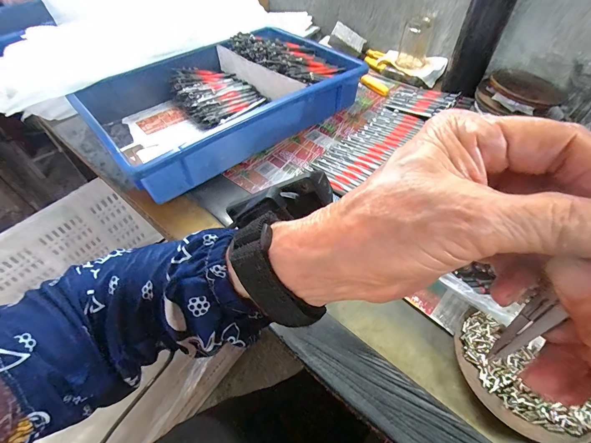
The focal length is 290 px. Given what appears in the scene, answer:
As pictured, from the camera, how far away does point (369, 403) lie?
246mm

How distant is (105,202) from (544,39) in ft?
2.913

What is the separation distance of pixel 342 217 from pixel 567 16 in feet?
2.041

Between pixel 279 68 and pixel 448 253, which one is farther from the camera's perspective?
pixel 279 68

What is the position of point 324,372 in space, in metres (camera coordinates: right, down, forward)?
(0.026, 0.136, 0.262)

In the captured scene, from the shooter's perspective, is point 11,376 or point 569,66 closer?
point 11,376

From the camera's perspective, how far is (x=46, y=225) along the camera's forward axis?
0.575 meters

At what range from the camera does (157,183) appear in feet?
1.199

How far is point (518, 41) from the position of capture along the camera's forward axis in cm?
51.0

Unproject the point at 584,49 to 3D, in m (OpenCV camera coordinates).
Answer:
(0.458, -0.273, 0.465)

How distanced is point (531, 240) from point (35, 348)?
0.251m

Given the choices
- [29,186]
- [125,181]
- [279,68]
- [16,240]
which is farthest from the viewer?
[29,186]

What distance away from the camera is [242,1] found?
0.689 metres

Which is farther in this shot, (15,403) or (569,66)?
(569,66)

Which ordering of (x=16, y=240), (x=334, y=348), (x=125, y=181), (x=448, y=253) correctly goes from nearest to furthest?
(x=448, y=253) < (x=334, y=348) < (x=125, y=181) < (x=16, y=240)

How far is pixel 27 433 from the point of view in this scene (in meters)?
0.168

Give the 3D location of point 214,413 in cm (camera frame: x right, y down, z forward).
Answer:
(-11.2, 26.5, 40.4)

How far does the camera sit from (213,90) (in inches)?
19.98

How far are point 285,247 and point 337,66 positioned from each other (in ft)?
1.637

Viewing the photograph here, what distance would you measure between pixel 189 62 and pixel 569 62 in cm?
65.0

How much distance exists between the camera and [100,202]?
2.078 feet

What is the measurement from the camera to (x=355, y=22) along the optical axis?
26.61 inches

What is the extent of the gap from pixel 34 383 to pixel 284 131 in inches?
16.07
